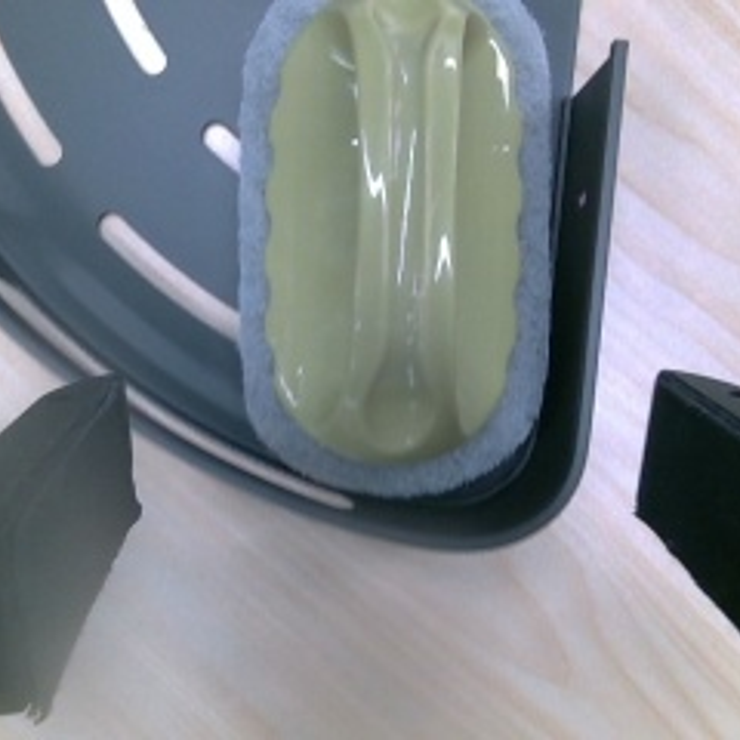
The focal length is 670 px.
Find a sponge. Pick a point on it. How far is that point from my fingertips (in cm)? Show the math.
Where the fingertips would meet: pixel (378, 408), depth: about 11.2 cm
Sponge: pixel (396, 112), depth: about 15.0 cm
Forward = object depth - fingertip depth = 15.0 - 11.2 = 3.8 cm
Right of the fingertips: about 0.7 cm
Down from the fingertips: about -6.4 cm
Straight-line distance = sqrt(forward^2 + right^2 + down^2) = sqrt(3.8^2 + 0.7^2 + (-6.4)^2) = 7.5 cm
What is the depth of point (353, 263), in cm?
15.7
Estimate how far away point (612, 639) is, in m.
0.202
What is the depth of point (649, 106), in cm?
19.0
